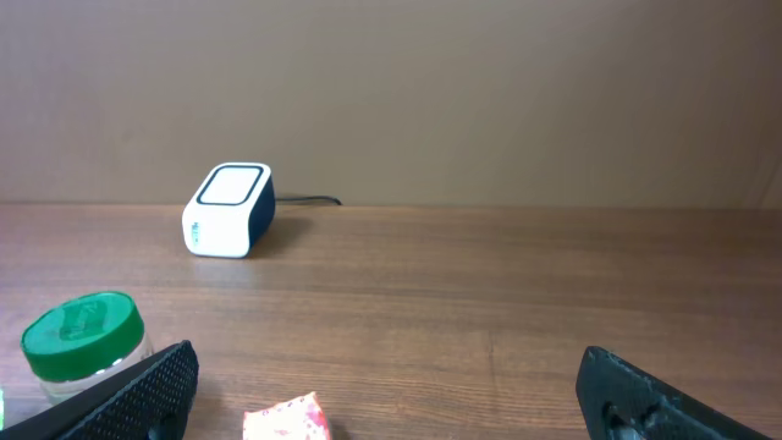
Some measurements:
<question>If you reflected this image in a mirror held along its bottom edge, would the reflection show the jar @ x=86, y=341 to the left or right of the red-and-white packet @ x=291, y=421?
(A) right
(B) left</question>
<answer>B</answer>
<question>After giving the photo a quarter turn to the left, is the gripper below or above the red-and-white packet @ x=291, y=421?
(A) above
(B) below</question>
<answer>A</answer>
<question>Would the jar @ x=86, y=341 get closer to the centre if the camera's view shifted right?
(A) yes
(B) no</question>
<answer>B</answer>
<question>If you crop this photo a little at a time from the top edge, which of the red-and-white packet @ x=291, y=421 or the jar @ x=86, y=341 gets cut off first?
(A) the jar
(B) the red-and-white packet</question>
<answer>A</answer>
